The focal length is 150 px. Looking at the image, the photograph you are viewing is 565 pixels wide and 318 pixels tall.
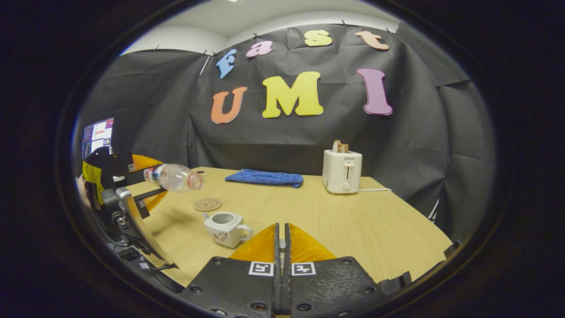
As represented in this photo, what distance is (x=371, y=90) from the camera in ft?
1.62

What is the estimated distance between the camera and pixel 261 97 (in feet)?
2.51

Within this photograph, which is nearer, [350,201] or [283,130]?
[350,201]

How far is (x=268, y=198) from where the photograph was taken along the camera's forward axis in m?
0.44

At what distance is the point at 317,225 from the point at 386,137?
22.23 inches

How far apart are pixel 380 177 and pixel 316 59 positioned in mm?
840

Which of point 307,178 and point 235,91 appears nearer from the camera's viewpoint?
point 307,178

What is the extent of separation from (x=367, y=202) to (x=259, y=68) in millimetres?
1054

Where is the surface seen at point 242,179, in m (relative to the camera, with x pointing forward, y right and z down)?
(0.612, -0.188, 0.082)

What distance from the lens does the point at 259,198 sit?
45.2 centimetres

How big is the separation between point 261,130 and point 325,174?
0.45 metres

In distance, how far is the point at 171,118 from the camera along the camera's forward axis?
851mm

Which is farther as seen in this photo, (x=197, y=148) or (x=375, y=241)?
(x=197, y=148)

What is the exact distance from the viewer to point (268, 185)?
58.9 centimetres

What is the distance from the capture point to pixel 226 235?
0.610 ft

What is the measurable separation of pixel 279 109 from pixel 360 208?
66.8cm

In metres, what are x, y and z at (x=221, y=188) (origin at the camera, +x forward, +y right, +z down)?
(0.521, -0.255, 0.118)

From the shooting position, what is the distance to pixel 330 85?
0.60 metres

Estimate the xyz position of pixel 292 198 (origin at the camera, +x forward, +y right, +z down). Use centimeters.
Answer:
(44.3, 2.7, 13.2)

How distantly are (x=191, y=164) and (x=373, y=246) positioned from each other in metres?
1.30

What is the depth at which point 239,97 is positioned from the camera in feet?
2.70

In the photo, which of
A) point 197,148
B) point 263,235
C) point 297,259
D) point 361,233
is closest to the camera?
point 297,259

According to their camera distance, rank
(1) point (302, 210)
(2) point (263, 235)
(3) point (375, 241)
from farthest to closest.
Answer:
(1) point (302, 210), (3) point (375, 241), (2) point (263, 235)
